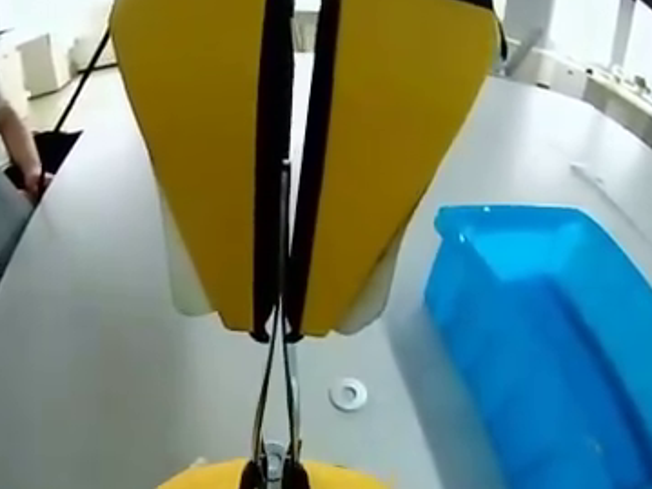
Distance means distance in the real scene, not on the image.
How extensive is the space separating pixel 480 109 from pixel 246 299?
22.70 inches

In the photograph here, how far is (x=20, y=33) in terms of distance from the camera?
2.70 meters

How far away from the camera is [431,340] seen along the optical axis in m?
0.18

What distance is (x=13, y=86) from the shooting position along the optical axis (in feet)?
7.25

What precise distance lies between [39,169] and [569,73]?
3356 millimetres

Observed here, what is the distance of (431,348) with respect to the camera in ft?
0.58

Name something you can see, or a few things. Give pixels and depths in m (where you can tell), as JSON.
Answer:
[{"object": "table", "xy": [102, 428], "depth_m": 0.123}, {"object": "tweezers", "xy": [271, 400]}]

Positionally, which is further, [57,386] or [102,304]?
[102,304]

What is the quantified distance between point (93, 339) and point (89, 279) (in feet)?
0.15

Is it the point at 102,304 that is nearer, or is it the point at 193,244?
the point at 193,244

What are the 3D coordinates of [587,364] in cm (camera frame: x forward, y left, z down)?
(17.4, -15.1, 6.1)

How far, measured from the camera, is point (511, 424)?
4.98 inches

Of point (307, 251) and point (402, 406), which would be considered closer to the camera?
point (307, 251)

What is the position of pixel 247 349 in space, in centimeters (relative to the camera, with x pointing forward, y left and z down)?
(16.5, 3.5, 4.7)

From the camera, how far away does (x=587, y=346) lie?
7.22 inches

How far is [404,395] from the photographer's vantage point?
0.15 metres

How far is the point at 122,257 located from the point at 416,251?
17.8 cm

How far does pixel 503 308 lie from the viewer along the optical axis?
13.4 centimetres
